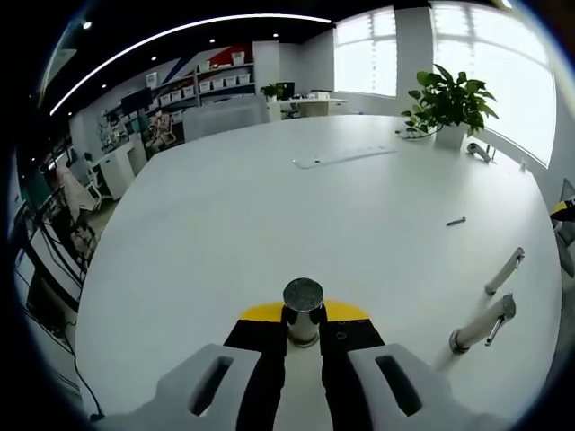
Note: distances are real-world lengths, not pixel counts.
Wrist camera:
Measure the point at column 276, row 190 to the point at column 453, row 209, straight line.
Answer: around 29.8 centimetres
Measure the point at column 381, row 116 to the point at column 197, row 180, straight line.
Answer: around 120.2 centimetres
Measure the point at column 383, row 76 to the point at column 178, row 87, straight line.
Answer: around 461.0 centimetres
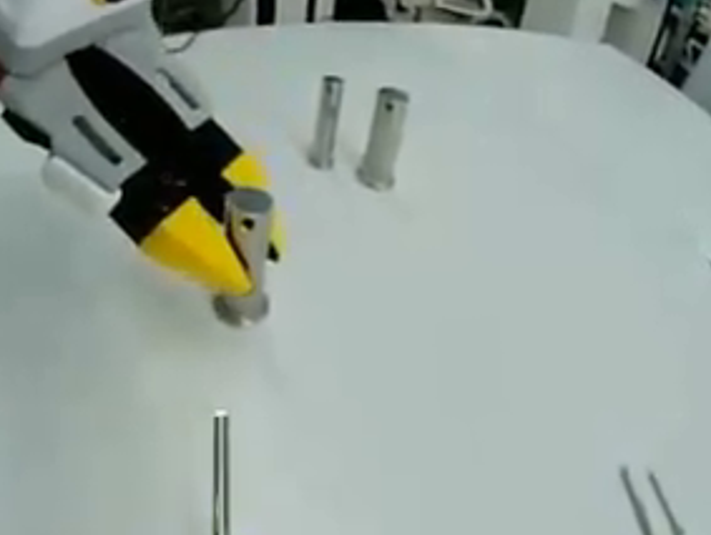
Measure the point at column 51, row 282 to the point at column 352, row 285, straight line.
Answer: around 15.7 centimetres
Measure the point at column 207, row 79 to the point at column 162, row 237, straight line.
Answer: around 29.5 centimetres
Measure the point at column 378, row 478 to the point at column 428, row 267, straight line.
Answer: around 13.4 centimetres
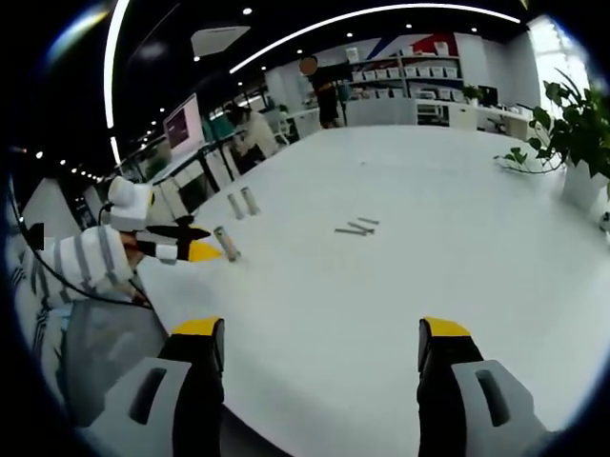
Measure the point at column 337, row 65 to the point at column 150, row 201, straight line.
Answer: around 410.5 centimetres
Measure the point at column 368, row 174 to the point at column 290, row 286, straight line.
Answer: around 34.0 centimetres
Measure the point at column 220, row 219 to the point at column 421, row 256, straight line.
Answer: around 46.7 centimetres
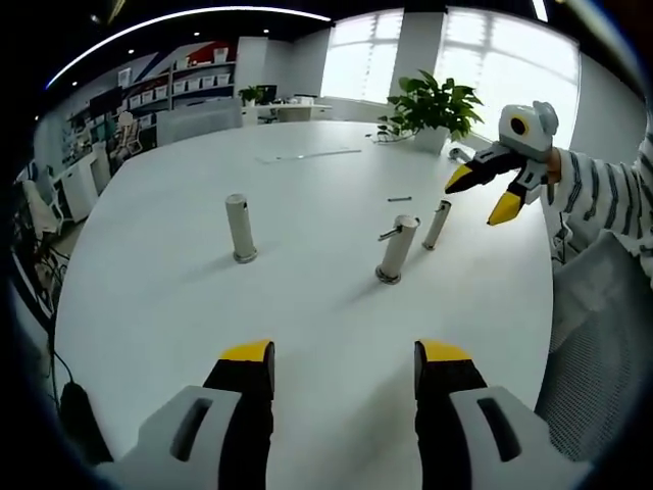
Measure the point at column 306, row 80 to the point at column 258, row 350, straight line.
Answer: around 497.4 centimetres
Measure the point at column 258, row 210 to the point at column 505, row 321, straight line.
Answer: around 33.4 centimetres
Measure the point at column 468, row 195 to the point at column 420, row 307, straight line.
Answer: around 40.5 centimetres
